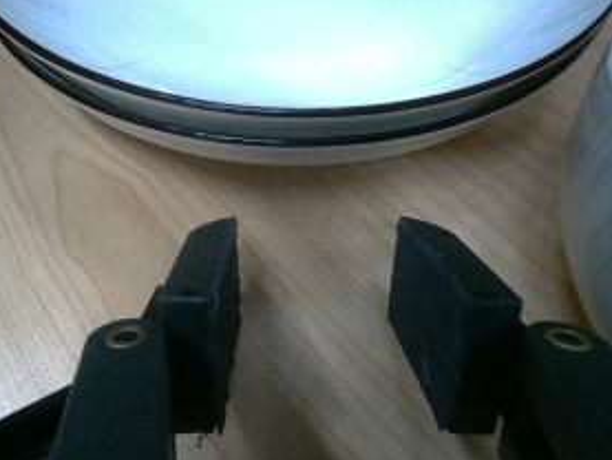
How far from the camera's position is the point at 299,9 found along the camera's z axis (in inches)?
6.06

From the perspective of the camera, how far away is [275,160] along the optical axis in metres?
0.10

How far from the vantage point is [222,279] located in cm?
7.5

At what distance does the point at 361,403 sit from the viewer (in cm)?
10.0

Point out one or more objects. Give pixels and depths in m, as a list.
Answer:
- wide white black-rimmed plate (299, 40): 0.146 m

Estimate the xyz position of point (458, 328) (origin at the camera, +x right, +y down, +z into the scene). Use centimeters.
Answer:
(2.2, 1.4, 7.0)

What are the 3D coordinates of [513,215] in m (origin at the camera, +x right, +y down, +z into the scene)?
(0.053, -0.004, 0.128)

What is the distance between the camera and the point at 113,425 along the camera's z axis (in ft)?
0.16

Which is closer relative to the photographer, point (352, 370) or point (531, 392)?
point (531, 392)

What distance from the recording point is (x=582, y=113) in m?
0.09

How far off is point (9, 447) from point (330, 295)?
7.1 centimetres

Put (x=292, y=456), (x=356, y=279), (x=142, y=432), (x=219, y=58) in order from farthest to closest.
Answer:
(x=219, y=58)
(x=356, y=279)
(x=292, y=456)
(x=142, y=432)

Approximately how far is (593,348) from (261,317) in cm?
6.4

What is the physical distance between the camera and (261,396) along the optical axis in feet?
0.33

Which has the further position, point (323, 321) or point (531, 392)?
point (323, 321)

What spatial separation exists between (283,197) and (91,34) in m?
0.07

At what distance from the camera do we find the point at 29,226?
0.12 meters

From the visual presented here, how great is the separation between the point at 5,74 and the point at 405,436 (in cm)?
15.5
